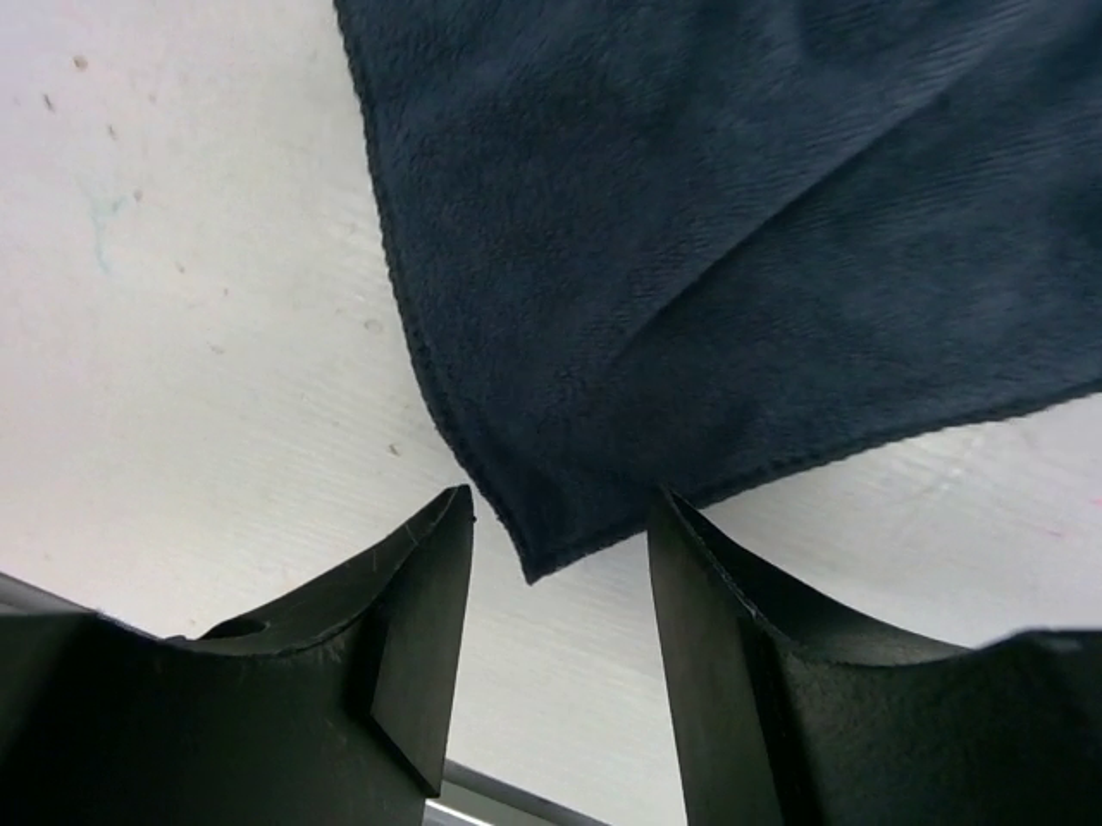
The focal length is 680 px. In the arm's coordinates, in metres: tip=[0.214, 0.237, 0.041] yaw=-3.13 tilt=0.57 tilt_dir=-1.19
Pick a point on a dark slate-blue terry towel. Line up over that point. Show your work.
Dark slate-blue terry towel: pixel (717, 248)
Going straight down, the gripper lands at: (584, 454)
Gap right in the image ≈ 0.030 m
Gap up in the image ≈ 0.054 m
Image right, in the arm's axes = (cos(yaw), sin(yaw)) = (cos(-3.13), sin(-3.13)) = (-1.000, -0.012)
Image up, in the arm's axes = (-sin(yaw), cos(yaw)) = (0.012, -1.000)
Move = gap right × image right + gap up × image up = 0.030 × (-1.000, -0.012) + 0.054 × (0.012, -1.000) = (-0.029, -0.054) m
Target = tip + move = (0.214, 0.237) + (-0.029, -0.054) = (0.185, 0.183) m
Length of the move = √((-0.029)² + (-0.054)²) = 0.061 m
Already lined up (within 0.02 m)? 0.061 ≥ 0.02, so no
